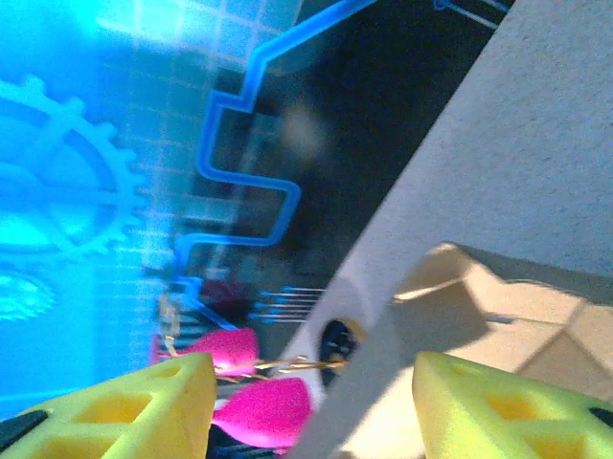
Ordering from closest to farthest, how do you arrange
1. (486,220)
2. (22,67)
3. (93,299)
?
(22,67) < (486,220) < (93,299)

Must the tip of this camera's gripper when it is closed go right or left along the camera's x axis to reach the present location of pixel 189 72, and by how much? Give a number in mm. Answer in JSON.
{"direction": "left", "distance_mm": 122}

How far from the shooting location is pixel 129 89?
1.235 ft

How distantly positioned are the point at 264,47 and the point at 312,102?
0.085 meters

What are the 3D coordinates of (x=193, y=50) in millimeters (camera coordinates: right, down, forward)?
(-112, -180, 365)

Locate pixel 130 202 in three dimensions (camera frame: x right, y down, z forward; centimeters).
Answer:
(-22.6, -4.0, 47.5)

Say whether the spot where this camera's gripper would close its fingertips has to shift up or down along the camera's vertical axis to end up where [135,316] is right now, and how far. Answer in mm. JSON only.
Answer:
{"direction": "down", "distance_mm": 109}

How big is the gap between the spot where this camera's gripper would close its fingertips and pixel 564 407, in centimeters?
5.2

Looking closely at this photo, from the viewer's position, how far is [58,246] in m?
0.496

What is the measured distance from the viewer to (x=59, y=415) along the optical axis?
0.206ft

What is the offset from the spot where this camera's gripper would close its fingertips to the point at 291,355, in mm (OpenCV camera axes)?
(-39, 245, 766)

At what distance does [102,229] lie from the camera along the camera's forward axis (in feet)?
1.627

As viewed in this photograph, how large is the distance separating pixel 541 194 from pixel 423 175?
0.558ft

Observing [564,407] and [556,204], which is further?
[556,204]

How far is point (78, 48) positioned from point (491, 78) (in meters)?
0.430

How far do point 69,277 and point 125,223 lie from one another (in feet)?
0.455

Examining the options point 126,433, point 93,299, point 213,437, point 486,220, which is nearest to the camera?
point 126,433

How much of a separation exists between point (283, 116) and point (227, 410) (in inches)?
14.04

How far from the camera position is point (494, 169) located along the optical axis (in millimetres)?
416

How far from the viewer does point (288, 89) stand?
1.374ft

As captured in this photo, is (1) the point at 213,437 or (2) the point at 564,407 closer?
(2) the point at 564,407

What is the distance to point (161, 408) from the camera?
2.55 inches

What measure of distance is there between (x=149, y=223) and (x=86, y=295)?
0.185m

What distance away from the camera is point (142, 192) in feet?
1.544

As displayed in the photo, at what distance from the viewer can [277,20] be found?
364 millimetres

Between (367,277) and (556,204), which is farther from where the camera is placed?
(367,277)

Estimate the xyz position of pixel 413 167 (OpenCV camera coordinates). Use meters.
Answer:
(0.150, -0.094, 0.535)
